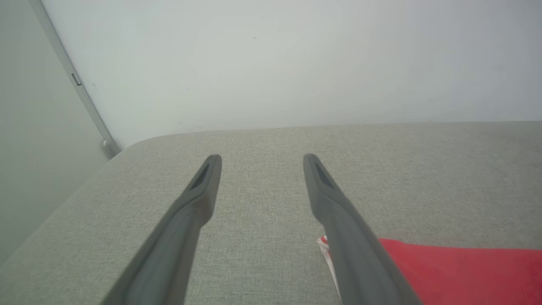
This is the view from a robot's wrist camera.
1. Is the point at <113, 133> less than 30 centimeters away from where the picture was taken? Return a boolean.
False
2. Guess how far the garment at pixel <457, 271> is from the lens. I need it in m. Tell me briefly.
The garment at pixel <457, 271> appears at a camera distance of 0.175 meters.
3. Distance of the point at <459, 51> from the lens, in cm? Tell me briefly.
The distance from the camera to the point at <459, 51> is 50.3 centimeters.
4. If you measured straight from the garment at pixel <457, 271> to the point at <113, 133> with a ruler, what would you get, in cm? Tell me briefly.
The distance of the garment at pixel <457, 271> from the point at <113, 133> is about 94.7 centimeters.
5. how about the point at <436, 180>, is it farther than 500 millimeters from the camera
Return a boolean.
False
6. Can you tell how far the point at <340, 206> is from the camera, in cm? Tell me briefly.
The point at <340, 206> is at a depth of 7.5 centimeters.
